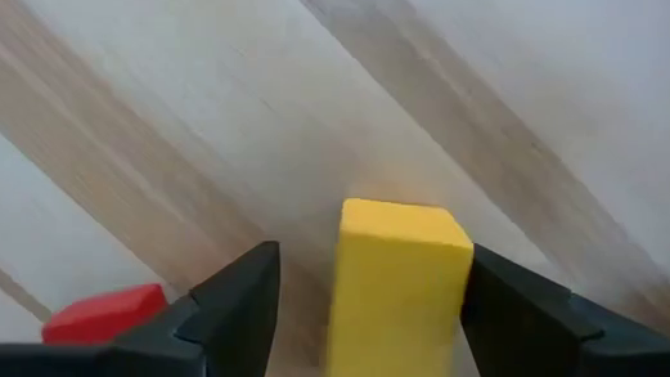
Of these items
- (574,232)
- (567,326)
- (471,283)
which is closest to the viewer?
(567,326)

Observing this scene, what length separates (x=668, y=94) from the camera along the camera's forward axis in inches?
4.10

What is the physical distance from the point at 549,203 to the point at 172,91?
0.106 m

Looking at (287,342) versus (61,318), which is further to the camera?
(287,342)

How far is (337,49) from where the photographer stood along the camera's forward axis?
0.350 feet

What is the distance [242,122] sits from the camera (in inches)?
4.45

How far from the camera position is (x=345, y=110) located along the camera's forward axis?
0.110 m

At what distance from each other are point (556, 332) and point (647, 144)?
0.070m

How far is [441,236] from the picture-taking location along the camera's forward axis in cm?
9.3

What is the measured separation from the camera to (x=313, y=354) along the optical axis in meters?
0.130

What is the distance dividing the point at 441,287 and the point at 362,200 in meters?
0.034

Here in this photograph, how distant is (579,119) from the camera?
0.351ft

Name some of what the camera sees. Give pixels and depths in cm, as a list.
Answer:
- yellow block [403, 290]: 9.2 cm

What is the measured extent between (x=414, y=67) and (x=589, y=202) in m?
0.059

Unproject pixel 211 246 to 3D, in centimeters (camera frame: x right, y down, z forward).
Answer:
(-3.7, 1.7, 12.3)

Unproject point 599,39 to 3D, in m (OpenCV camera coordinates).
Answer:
(0.064, -0.036, 0.102)

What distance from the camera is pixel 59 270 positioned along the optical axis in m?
0.129

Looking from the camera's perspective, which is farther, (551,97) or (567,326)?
(551,97)
